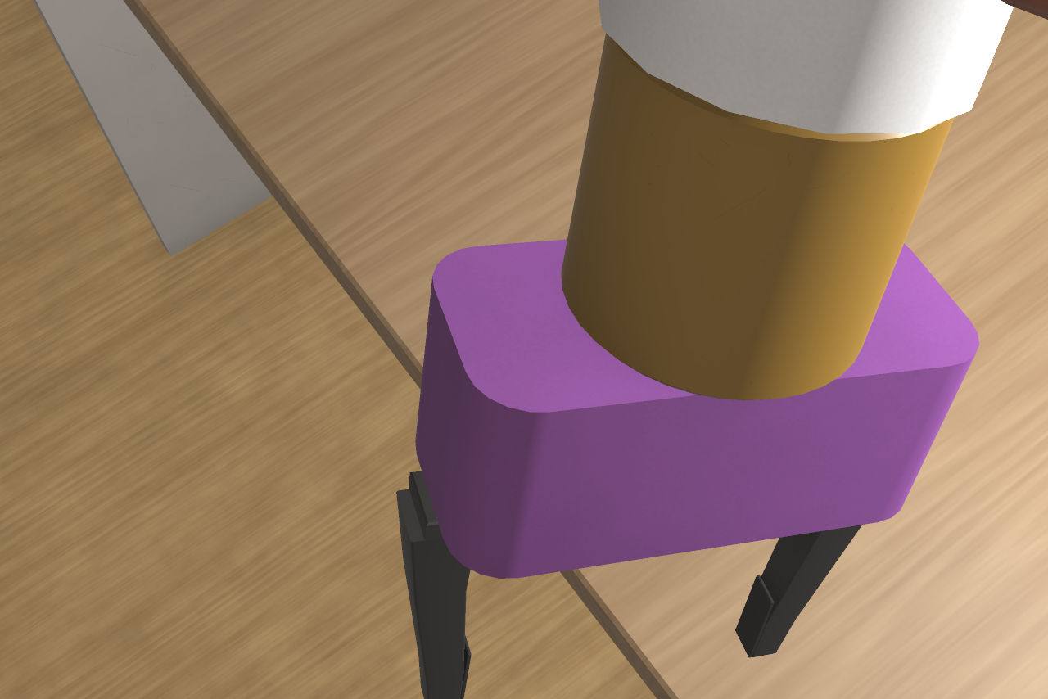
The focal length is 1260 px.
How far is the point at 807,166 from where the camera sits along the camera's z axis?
0.216m

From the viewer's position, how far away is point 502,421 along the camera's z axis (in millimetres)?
249

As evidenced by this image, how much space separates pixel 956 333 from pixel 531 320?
0.097m

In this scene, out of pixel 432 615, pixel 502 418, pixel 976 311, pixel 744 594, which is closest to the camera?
pixel 502 418

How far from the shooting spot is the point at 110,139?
3.887 feet

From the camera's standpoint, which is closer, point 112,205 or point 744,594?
point 744,594

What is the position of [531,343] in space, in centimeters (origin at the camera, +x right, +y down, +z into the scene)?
(0.2, -0.1, 26.1)

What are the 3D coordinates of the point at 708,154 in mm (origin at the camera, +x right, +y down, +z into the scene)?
(32, -34, 220)

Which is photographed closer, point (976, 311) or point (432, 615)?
point (432, 615)

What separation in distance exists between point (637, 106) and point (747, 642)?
0.206 meters

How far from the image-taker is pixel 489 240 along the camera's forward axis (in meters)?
0.587

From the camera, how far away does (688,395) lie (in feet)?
0.838

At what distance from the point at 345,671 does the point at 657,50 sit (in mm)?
1072

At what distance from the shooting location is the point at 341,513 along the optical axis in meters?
1.270

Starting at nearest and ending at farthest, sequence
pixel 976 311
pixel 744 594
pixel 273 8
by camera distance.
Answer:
pixel 744 594, pixel 976 311, pixel 273 8

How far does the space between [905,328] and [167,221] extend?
3.808 ft

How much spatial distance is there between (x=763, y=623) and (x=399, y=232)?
289mm

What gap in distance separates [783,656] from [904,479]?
0.752 feet

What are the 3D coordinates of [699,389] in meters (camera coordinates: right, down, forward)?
(0.035, 0.008, 0.251)

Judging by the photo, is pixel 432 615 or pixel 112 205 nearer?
pixel 432 615

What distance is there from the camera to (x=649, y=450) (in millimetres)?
263

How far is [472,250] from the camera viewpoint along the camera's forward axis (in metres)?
0.283

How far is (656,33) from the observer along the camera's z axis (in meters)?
0.212
